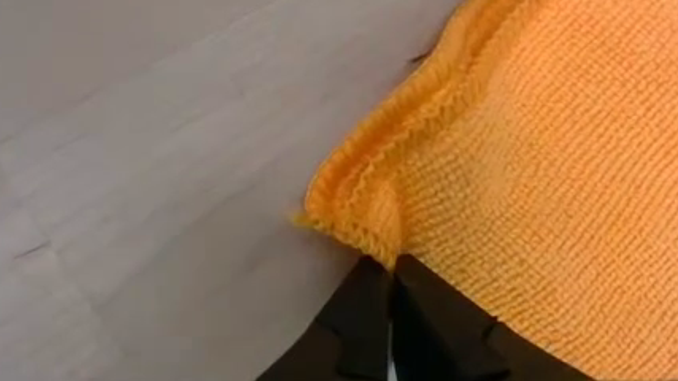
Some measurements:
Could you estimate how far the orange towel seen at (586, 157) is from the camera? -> That's 11.2 centimetres.
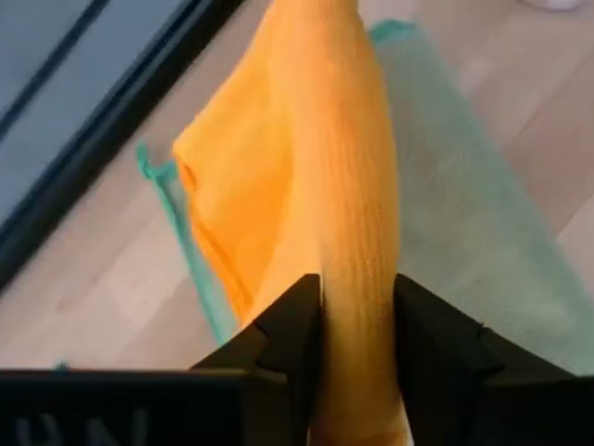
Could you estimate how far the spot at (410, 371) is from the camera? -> That's 8.3 centimetres.
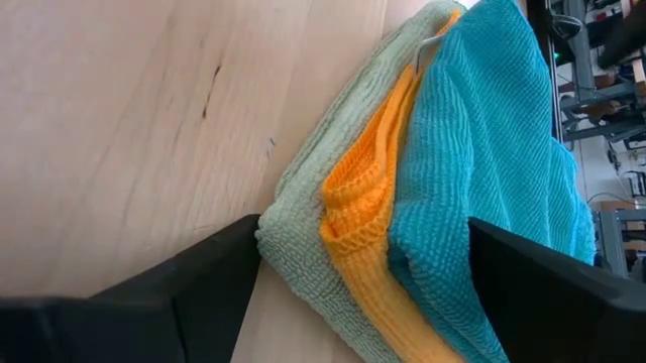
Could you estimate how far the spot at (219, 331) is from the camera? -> That's 8.4 centimetres.
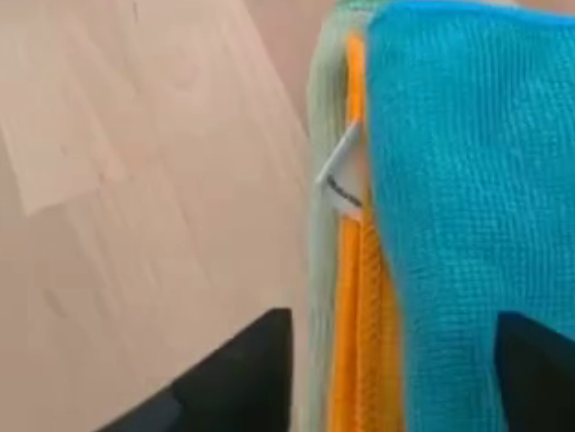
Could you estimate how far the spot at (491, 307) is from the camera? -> That's 11.6 centimetres.
